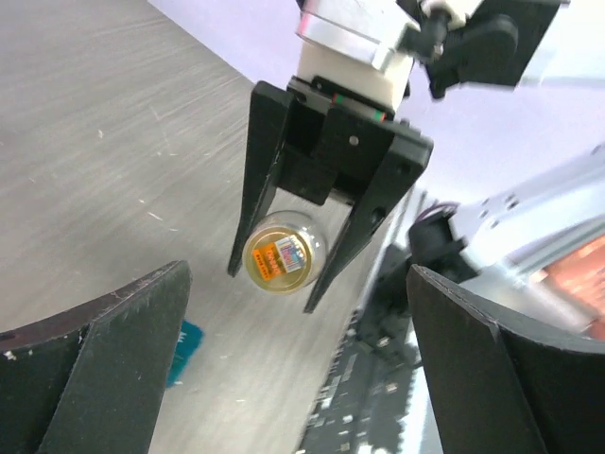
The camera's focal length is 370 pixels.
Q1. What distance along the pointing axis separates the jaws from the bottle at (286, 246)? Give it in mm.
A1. 34 mm

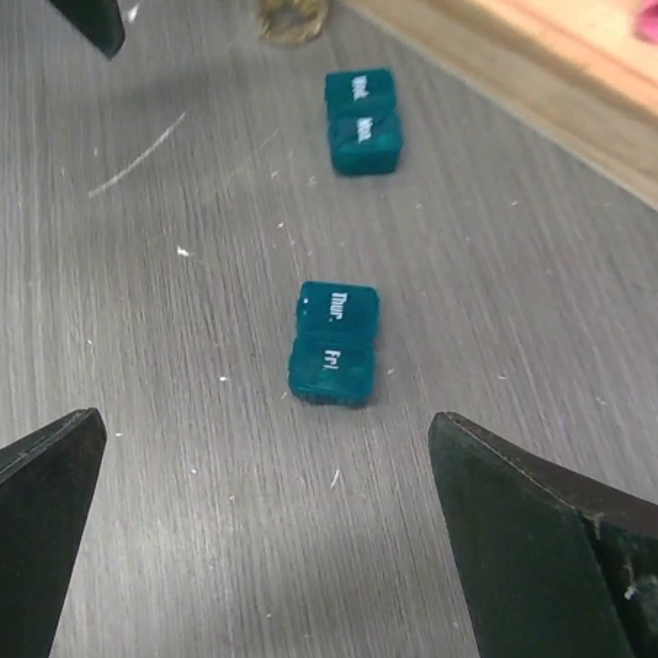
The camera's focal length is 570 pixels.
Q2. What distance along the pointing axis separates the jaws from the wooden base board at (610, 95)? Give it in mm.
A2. 198 mm

